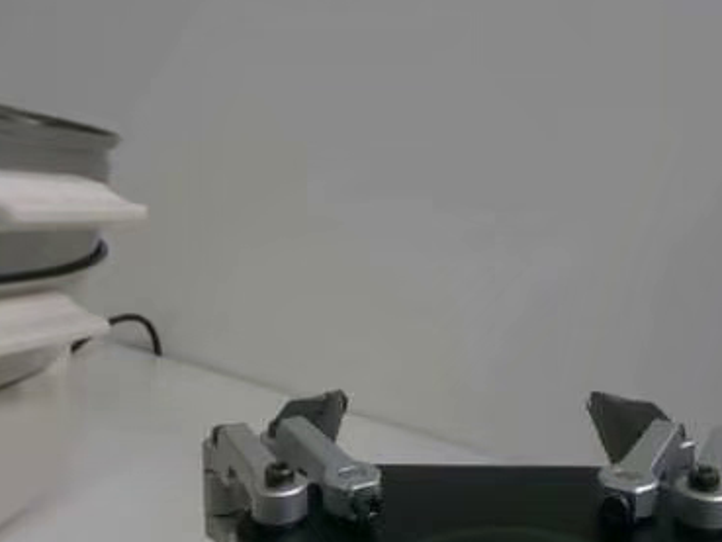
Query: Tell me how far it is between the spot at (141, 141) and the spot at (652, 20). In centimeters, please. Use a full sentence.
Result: The distance separating the spot at (141, 141) and the spot at (652, 20) is roughly 49.3 centimetres.
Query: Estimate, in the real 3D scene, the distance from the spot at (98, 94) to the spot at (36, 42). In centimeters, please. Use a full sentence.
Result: The actual distance between the spot at (98, 94) and the spot at (36, 42) is close to 9.4 centimetres.
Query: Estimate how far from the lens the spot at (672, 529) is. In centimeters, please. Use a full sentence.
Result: Looking through the camera, the spot at (672, 529) is about 13.9 centimetres away.
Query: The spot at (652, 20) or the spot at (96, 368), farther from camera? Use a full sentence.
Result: Of the spot at (652, 20) and the spot at (96, 368), the more remote from the camera is the spot at (96, 368).
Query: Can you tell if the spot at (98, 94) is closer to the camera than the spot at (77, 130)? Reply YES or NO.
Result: NO
